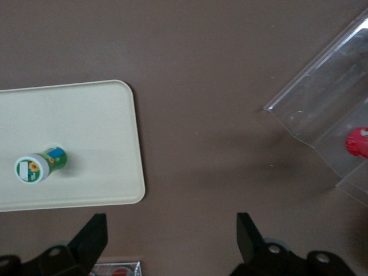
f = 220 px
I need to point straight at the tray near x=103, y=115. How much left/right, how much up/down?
16.7 cm to the left and 6.1 cm up
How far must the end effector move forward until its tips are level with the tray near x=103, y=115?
31.7 cm
